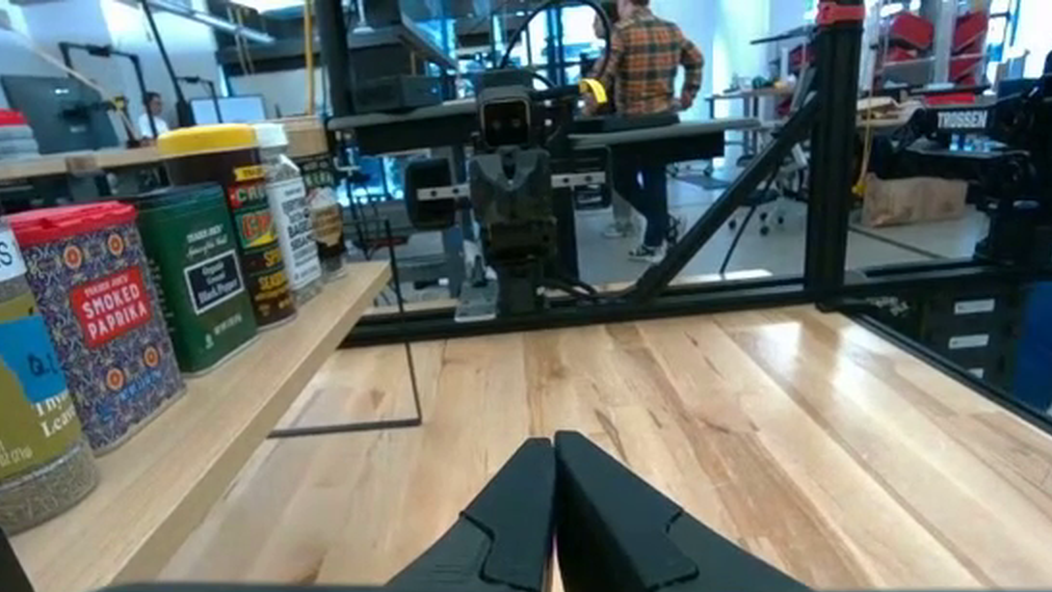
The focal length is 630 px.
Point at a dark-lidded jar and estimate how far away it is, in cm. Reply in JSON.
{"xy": [182, 211], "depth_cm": 28.0}
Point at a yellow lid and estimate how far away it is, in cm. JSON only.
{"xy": [209, 137], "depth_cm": 32.6}
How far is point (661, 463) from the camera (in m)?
0.426
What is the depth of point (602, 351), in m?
0.657
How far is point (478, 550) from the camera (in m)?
0.065
